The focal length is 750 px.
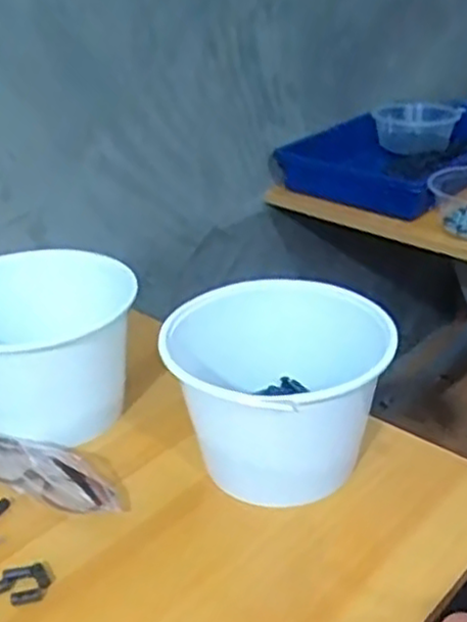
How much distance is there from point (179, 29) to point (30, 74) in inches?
7.45

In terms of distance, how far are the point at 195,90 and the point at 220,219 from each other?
175 mm

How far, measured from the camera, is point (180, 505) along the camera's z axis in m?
0.53

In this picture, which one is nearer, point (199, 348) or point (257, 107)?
point (199, 348)

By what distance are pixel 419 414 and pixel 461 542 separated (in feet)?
2.87

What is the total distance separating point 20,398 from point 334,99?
0.72 m

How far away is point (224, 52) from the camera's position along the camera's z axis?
36.31 inches

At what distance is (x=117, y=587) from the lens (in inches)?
18.63

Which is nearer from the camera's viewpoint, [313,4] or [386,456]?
[386,456]

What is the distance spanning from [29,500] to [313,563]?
211 millimetres

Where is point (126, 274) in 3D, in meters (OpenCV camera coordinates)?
(-0.086, -0.029, 0.615)

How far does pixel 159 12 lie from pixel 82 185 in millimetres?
199

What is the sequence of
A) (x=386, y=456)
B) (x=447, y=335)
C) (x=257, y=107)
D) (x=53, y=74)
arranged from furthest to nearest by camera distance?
(x=447, y=335)
(x=257, y=107)
(x=53, y=74)
(x=386, y=456)

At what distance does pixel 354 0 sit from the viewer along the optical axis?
109.4 centimetres

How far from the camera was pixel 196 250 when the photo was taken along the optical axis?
39.85 inches

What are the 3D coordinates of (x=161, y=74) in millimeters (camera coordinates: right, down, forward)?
(-79, -262, 870)

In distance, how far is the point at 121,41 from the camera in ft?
2.68

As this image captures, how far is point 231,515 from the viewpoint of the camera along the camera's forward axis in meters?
0.53

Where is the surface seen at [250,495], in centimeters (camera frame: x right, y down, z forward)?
(1.2, 13.4, 53.3)

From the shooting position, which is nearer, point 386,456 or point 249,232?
point 386,456

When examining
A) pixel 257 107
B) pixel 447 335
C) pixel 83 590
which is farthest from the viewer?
pixel 447 335

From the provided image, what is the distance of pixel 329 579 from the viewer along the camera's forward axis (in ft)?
1.56

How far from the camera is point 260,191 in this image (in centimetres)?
104.7
